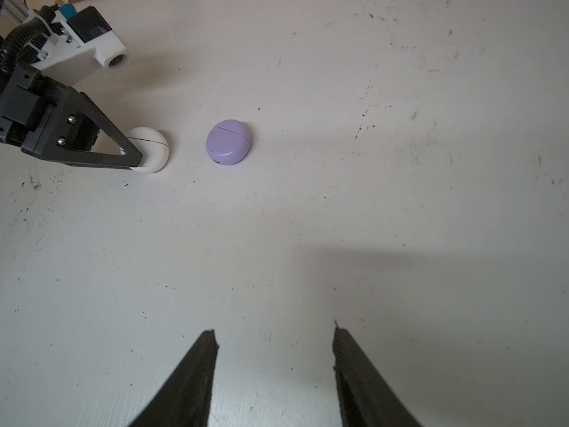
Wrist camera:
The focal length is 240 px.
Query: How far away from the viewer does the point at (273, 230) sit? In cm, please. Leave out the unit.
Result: 22.5
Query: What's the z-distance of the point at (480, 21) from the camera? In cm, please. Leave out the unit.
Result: 26.9
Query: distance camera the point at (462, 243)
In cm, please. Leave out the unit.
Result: 19.2
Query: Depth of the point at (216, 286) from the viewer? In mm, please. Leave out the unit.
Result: 215
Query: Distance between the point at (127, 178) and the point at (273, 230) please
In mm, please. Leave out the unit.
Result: 202
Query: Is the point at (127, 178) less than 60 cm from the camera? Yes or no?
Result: yes
